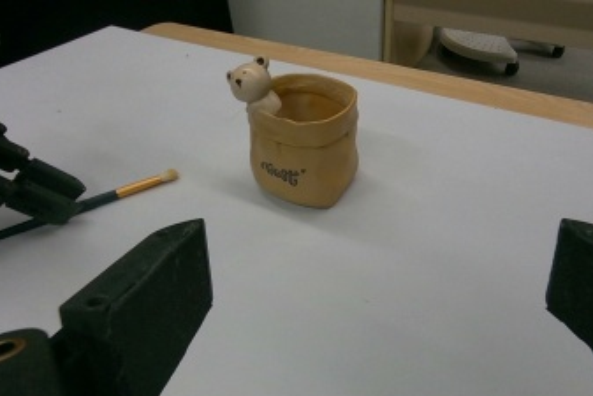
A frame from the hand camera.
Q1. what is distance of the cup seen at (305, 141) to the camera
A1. I'd say 24.9 cm.

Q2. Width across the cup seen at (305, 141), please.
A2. That'd be about 7.4 cm.

